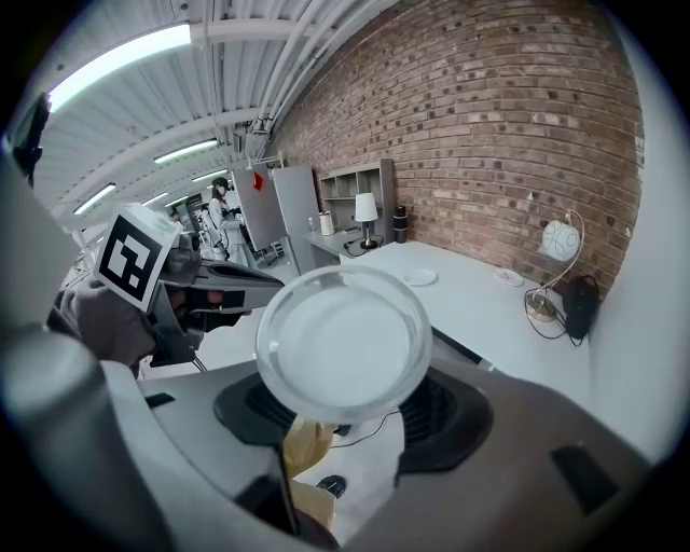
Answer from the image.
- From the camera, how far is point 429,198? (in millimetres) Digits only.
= 903
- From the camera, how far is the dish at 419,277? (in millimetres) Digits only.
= 734
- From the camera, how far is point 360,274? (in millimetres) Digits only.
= 76
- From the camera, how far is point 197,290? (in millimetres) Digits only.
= 120
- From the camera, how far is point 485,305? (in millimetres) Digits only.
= 522
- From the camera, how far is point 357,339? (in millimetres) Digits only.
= 64
